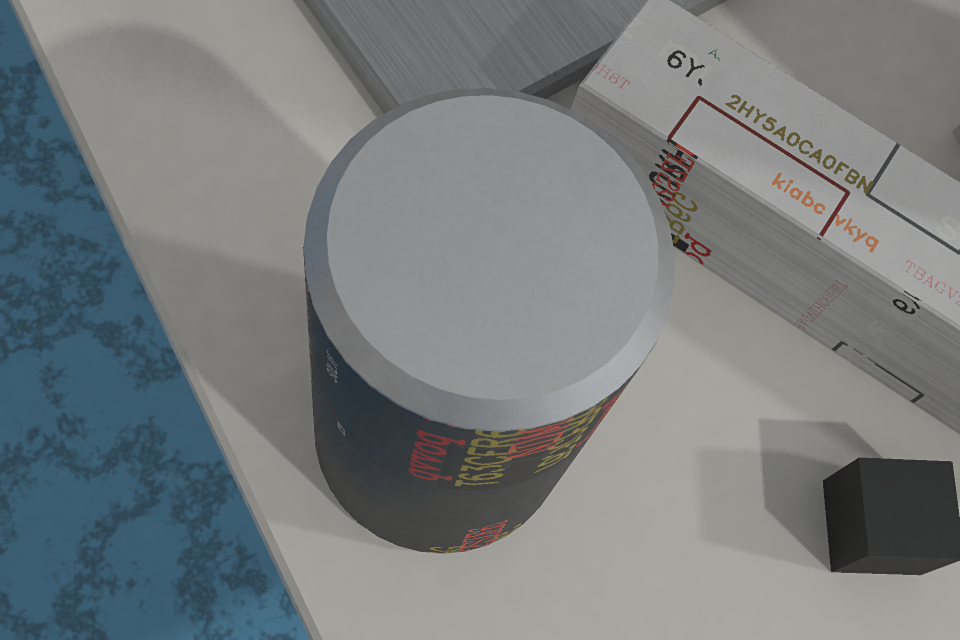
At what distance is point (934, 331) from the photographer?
0.31 meters

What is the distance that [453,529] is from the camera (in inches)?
11.03

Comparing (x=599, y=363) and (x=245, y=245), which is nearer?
(x=599, y=363)

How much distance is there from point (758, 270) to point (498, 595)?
113 mm

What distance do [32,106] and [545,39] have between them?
81.1cm

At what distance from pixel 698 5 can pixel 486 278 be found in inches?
7.78

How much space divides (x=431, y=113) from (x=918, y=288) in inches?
5.85

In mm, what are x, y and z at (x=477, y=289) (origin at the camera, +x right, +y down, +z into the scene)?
(0, -5, 208)

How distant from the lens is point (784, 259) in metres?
0.32

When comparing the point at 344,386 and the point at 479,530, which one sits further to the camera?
the point at 479,530

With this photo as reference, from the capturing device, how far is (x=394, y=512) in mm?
276

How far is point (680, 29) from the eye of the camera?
32.5cm

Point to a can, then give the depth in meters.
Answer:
(474,309), 0.207 meters

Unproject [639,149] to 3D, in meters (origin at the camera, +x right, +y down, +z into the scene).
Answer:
(0.042, -0.045, 0.323)

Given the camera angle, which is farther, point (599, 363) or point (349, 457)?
point (349, 457)

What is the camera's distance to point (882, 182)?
0.32m

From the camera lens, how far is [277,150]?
350 mm

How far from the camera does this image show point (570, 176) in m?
0.22
